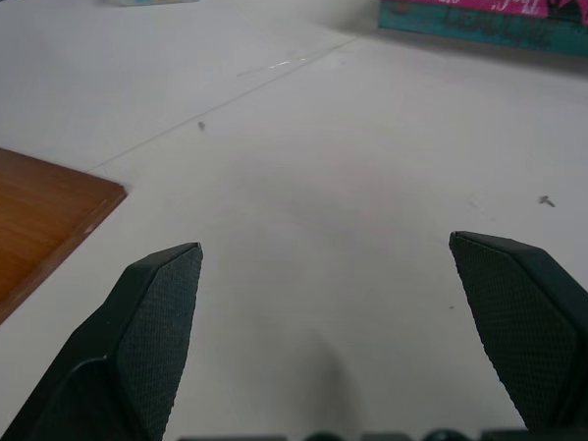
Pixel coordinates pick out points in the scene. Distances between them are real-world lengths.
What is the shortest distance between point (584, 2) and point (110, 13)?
0.43m

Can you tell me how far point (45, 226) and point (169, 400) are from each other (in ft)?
0.54

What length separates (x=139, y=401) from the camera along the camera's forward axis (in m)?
0.07

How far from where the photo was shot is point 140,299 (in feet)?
0.23

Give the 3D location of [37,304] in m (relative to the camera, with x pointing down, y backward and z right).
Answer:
(0.039, -0.175, -0.117)

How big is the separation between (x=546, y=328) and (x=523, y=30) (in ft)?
1.09

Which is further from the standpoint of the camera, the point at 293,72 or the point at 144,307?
the point at 293,72

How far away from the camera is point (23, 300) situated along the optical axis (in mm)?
175

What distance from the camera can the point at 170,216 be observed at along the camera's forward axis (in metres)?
0.21

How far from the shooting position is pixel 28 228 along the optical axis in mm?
198

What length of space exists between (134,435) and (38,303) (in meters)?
0.14

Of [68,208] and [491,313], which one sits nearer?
[491,313]

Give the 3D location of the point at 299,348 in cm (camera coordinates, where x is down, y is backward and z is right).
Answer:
(4.9, -14.6, 0.2)

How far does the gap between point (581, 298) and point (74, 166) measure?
0.26 m

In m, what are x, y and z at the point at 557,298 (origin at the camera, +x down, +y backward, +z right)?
(0.013, -0.065, 0.045)

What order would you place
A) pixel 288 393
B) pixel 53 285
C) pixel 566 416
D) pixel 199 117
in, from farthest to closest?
pixel 199 117
pixel 53 285
pixel 288 393
pixel 566 416

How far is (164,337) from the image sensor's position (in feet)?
0.25

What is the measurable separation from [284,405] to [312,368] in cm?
1.6

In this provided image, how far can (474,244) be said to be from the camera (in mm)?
93

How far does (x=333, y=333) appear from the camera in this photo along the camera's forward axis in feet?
0.49

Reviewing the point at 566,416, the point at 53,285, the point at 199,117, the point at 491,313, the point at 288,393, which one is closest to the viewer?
the point at 566,416

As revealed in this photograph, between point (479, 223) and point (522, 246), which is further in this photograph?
point (479, 223)

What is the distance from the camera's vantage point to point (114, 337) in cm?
6.1
